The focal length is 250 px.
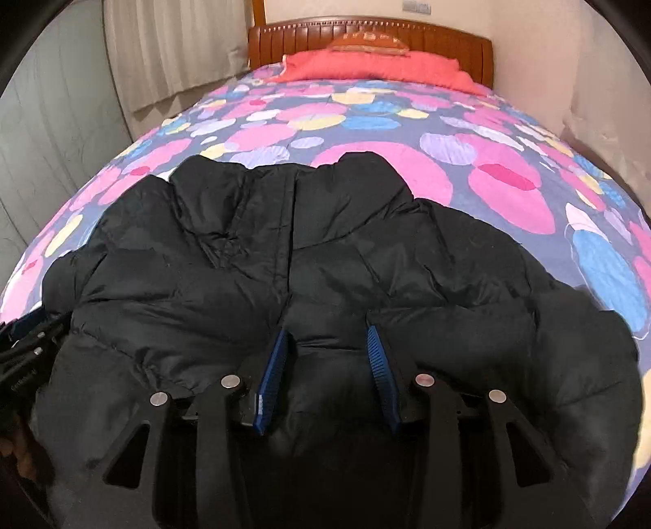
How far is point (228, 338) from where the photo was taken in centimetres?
11.0

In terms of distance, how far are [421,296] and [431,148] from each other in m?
0.249

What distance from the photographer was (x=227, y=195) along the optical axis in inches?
6.43

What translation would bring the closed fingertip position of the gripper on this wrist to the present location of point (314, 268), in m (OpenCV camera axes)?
(-0.008, -0.038, 0.003)

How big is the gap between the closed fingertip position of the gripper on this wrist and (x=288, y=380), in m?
0.037

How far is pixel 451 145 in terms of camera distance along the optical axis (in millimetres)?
284

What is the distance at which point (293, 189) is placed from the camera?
0.167 m

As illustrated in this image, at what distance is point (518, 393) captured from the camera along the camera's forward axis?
0.268 feet

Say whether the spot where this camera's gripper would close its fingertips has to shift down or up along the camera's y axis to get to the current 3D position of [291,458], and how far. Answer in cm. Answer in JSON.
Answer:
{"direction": "down", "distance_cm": 3.0}

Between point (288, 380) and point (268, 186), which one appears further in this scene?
point (268, 186)

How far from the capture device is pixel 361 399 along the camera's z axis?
0.091m

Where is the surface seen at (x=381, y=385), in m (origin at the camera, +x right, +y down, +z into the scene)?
(0.019, 0.041, 0.082)

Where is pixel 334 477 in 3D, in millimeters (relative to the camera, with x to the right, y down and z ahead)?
(2, 72, 65)

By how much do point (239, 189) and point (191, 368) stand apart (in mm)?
129

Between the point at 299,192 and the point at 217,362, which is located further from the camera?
the point at 299,192

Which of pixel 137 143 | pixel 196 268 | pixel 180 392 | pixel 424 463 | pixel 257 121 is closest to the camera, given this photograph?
pixel 424 463

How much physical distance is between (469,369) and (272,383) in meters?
0.082

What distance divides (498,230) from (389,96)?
54.4cm

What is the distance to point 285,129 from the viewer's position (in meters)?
0.351

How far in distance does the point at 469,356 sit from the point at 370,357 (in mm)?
45

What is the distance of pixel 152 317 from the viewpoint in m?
0.106

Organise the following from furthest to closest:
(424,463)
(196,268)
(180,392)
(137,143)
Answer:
(137,143) > (196,268) > (180,392) > (424,463)

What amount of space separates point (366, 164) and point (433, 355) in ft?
0.459

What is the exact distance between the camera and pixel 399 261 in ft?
0.423

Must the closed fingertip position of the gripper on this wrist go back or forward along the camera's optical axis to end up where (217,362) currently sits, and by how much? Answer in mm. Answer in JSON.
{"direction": "back", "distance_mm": 27}

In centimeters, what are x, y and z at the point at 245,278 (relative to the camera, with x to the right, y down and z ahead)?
(-4.4, 0.4, 12.7)

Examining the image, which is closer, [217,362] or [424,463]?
[424,463]
